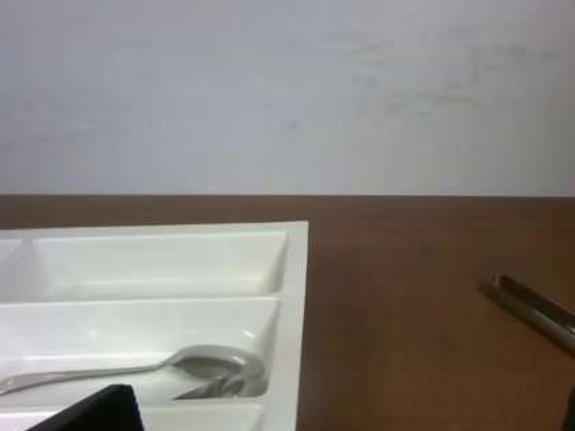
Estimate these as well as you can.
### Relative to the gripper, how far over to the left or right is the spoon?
9.5 centimeters left

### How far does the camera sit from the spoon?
33.1 centimeters

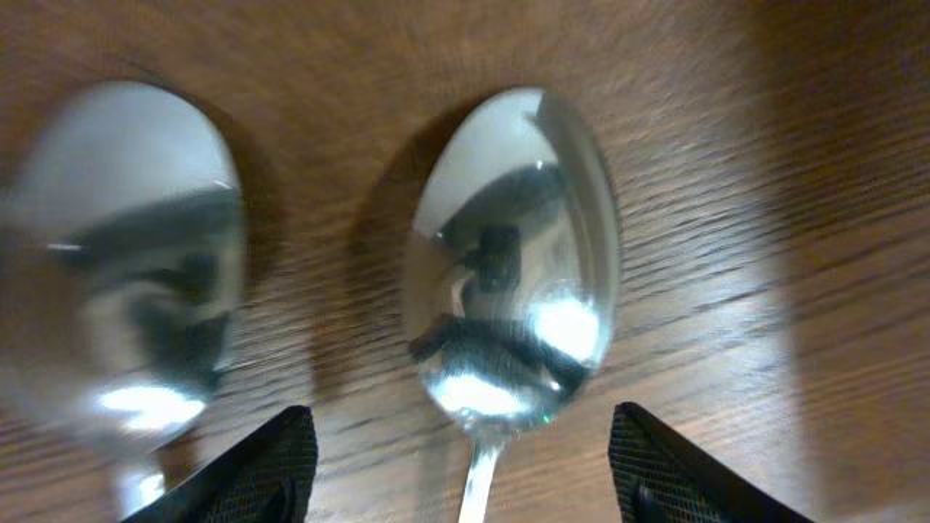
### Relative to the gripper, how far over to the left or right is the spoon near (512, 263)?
1.0 centimeters right

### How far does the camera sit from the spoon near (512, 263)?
9.0 centimeters

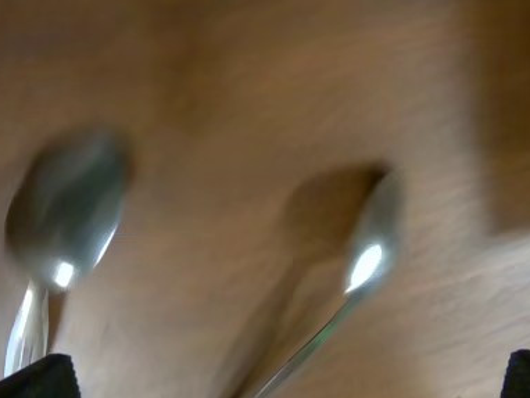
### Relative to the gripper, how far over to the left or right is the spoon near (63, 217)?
6.5 centimeters left

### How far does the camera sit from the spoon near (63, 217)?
12.7 centimeters

